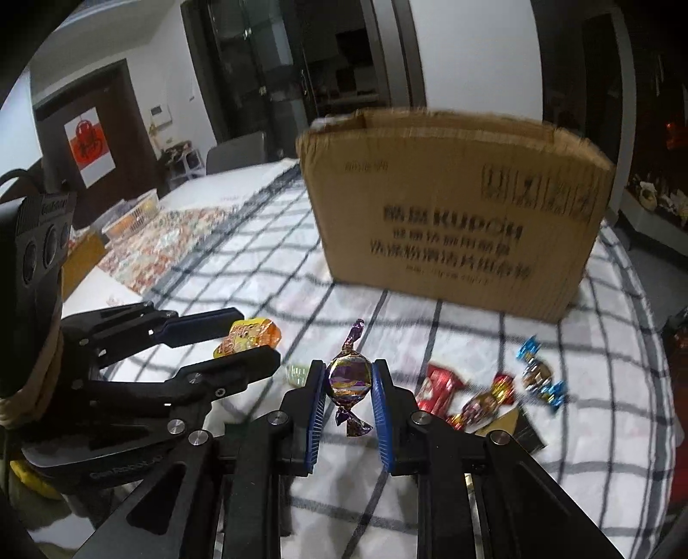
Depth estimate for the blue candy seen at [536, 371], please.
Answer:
15.2 cm.
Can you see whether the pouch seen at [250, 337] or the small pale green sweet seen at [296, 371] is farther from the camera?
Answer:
The small pale green sweet.
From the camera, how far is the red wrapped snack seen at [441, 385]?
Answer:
16.1 cm.
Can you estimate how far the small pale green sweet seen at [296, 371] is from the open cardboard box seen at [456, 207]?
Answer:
17.3 cm.
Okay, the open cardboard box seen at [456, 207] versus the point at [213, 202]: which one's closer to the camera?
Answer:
The open cardboard box seen at [456, 207].
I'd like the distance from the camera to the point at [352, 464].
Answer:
15.0 cm.
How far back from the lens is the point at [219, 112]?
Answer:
148.7 cm.
